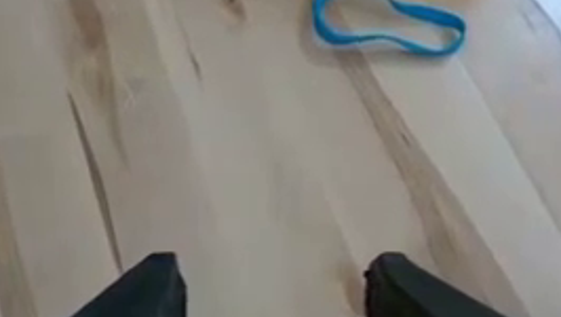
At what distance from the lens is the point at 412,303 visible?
0.088 meters

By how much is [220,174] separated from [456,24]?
0.138m

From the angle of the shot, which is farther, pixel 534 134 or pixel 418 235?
pixel 534 134

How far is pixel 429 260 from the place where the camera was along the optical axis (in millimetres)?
273

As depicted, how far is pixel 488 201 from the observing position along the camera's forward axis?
29.1 centimetres

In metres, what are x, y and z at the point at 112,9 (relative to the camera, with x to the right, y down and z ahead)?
(-0.076, -0.067, 0.305)

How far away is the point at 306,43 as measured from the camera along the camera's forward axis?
314 millimetres

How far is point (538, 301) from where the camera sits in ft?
0.898

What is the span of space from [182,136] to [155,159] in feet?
0.051

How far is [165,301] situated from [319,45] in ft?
0.793

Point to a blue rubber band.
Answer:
(387, 17)

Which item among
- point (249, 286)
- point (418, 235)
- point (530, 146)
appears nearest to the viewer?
point (249, 286)

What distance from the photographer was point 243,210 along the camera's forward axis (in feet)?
0.885

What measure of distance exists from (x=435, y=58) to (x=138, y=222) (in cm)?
15.7

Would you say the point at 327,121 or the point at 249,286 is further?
the point at 327,121

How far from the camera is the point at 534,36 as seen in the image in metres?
0.339

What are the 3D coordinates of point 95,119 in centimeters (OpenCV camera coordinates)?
(-7.6, -1.6, 27.7)

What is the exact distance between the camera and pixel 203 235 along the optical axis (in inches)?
10.31
